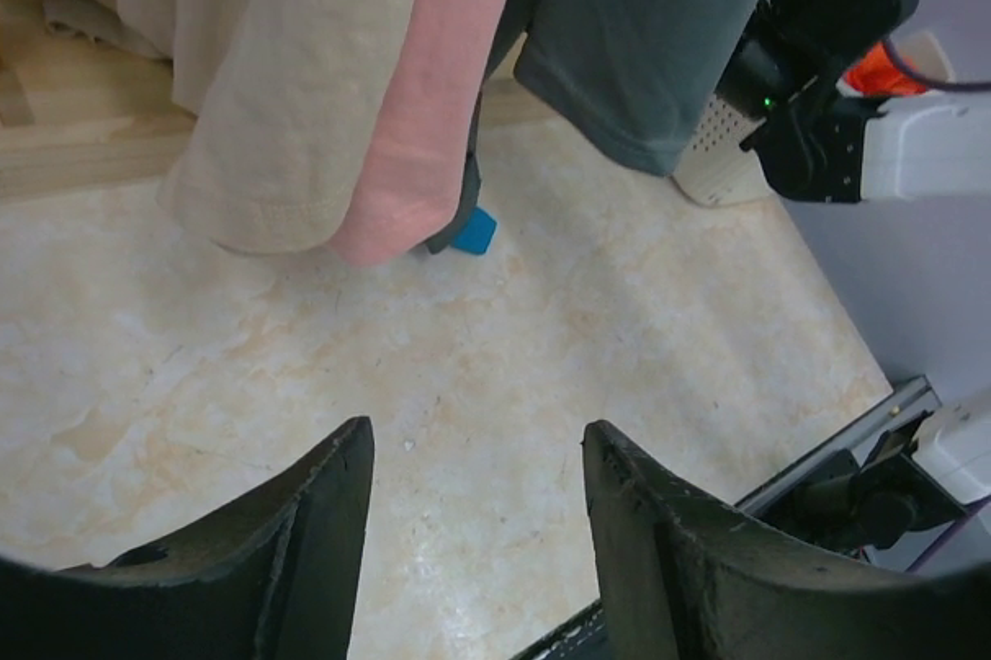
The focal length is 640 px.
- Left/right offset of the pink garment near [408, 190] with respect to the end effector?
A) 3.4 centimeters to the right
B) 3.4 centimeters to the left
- B
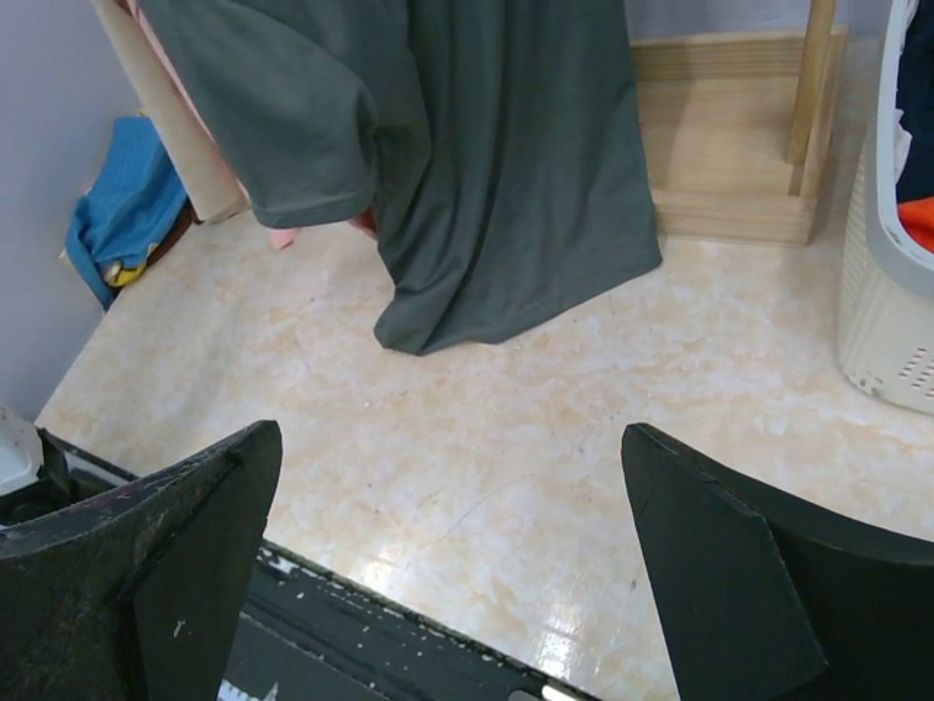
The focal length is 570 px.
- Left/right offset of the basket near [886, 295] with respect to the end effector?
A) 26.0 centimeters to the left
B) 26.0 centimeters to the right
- B
